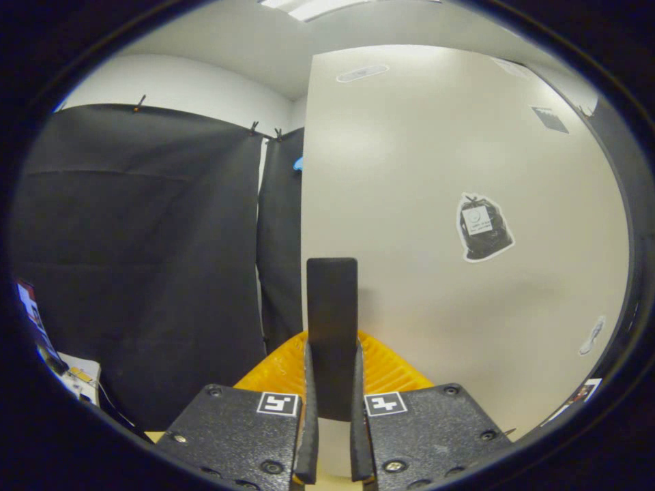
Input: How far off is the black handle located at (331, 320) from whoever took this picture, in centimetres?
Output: 13.9 cm
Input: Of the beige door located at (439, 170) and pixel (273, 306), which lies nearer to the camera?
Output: The beige door located at (439, 170)
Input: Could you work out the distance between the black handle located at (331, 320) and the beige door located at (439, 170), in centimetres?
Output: 16.9 cm
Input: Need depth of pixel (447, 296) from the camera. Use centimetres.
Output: 15.6 cm
